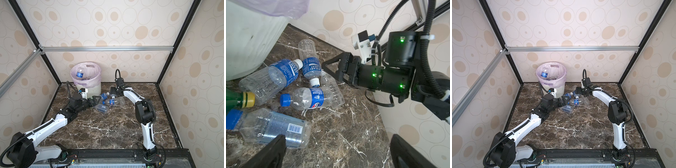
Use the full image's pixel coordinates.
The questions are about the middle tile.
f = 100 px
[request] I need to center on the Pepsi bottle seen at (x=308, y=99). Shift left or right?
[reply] left
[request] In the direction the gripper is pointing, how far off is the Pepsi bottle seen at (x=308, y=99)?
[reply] 17.9 cm
